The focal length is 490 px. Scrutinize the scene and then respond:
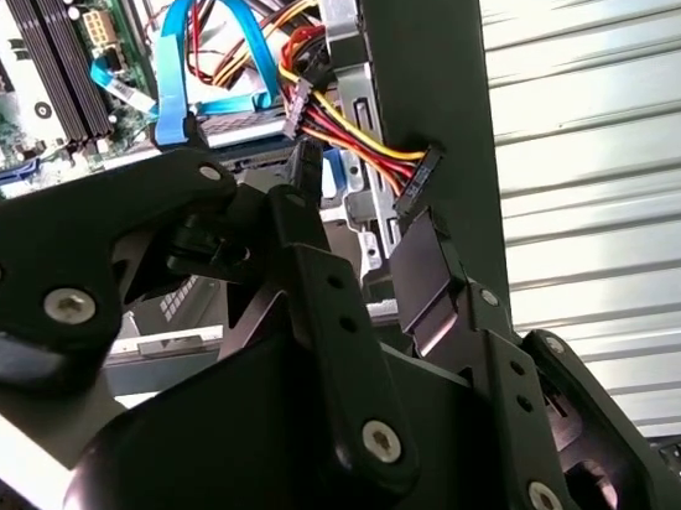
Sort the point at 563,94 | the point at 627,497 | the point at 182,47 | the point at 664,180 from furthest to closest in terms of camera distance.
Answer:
the point at 664,180 > the point at 563,94 > the point at 182,47 > the point at 627,497

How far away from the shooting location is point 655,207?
35.5 cm

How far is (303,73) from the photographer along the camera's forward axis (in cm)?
15.8

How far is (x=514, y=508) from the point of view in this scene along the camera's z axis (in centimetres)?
6.9

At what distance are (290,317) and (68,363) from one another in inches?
1.44

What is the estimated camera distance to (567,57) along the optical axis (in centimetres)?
31.1

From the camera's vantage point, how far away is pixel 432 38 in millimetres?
152

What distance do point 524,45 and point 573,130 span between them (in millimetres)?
69

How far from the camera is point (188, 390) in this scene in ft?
0.222

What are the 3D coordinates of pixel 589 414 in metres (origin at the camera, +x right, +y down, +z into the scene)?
(0.053, 0.034, 0.106)

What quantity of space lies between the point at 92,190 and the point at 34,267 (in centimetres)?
2.2

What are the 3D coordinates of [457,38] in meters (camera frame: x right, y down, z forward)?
(0.037, -0.068, 0.151)

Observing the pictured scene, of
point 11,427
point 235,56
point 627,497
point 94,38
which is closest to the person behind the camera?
point 11,427

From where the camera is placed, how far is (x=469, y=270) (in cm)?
18.9

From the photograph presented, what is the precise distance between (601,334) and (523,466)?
384mm

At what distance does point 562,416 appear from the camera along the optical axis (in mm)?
111

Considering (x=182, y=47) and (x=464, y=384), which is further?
(x=182, y=47)

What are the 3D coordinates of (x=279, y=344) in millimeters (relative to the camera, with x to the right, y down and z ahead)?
(-10, 15, 82)

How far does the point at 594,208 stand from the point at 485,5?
0.165 m

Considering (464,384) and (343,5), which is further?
(343,5)

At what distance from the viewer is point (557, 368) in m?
0.114

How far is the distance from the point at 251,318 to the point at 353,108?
96 millimetres
